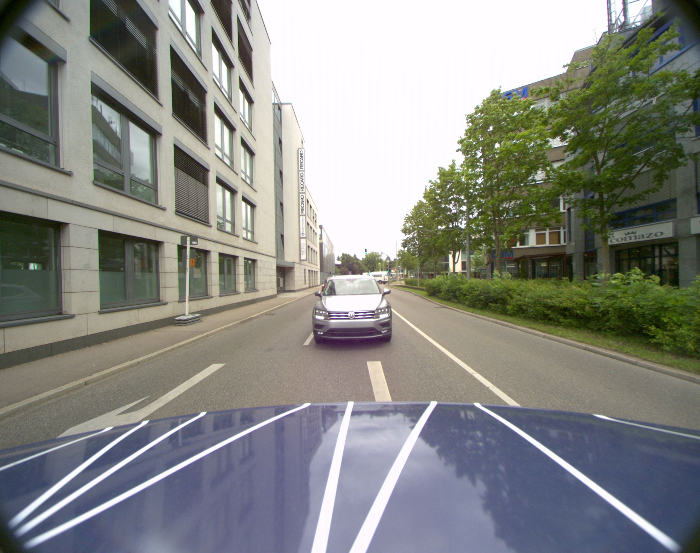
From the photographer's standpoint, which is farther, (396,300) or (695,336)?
(396,300)

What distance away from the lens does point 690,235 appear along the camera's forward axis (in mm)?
10959

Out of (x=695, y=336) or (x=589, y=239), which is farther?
(x=589, y=239)

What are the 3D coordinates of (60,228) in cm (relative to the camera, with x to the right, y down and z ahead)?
(-616, -107, 520)

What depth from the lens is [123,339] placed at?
21.5 feet

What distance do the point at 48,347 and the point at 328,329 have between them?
18.5 ft

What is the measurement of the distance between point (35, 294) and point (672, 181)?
76.1 feet

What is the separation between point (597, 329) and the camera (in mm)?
5690

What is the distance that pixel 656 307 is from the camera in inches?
182

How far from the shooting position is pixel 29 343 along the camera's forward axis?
15.3ft

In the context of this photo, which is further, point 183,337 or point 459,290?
point 459,290

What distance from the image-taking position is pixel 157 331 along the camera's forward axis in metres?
7.68

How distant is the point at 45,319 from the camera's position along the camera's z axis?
16.6 ft

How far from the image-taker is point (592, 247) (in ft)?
58.5

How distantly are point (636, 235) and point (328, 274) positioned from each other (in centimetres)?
5517

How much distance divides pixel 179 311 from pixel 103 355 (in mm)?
3181

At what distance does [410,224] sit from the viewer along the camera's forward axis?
41.7 m

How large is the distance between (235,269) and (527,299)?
43.2 ft

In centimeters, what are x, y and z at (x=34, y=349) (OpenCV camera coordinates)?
(-609, 134, 473)

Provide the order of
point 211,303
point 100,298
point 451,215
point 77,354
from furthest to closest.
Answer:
1. point 451,215
2. point 211,303
3. point 100,298
4. point 77,354

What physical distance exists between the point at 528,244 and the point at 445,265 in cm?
4322

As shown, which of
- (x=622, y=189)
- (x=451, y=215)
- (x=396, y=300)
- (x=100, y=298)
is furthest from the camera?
(x=451, y=215)

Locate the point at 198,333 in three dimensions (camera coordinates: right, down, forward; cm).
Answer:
(-477, 170, 766)
